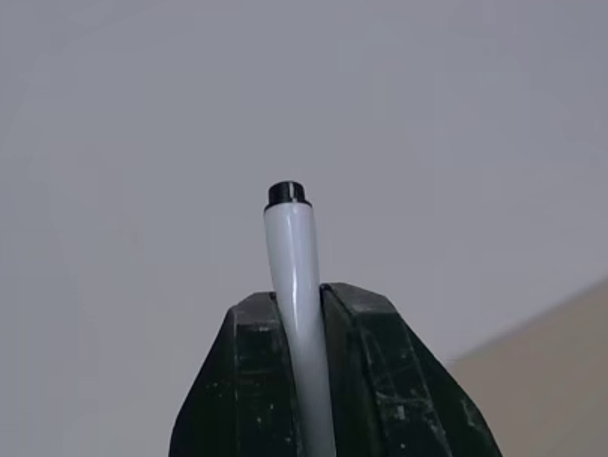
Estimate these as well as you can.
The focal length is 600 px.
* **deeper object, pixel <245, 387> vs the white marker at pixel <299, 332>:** The white marker at pixel <299, 332>
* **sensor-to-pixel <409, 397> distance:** 7 cm
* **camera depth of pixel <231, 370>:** 7 cm
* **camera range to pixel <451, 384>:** 7 cm
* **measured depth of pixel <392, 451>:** 6 cm
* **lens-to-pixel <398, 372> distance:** 7 cm
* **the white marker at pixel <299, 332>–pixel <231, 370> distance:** 2 cm
